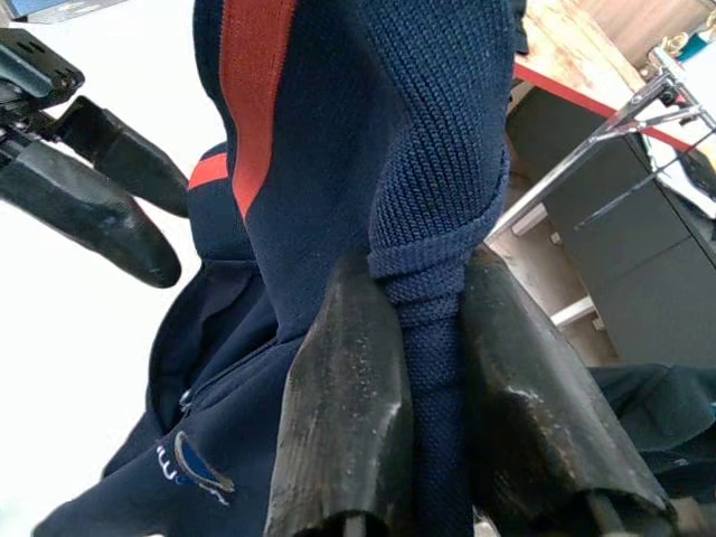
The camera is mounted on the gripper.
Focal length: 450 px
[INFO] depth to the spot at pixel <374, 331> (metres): 0.062
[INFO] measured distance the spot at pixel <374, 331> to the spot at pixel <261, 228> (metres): 0.077
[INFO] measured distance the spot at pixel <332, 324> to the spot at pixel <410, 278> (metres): 0.014
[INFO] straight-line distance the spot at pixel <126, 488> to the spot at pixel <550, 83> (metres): 0.787
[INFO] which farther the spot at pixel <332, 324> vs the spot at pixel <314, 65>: spot at pixel <314, 65>
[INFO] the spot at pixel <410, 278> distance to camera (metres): 0.068
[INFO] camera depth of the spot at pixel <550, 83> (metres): 0.744
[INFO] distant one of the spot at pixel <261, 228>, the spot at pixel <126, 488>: spot at pixel <126, 488>
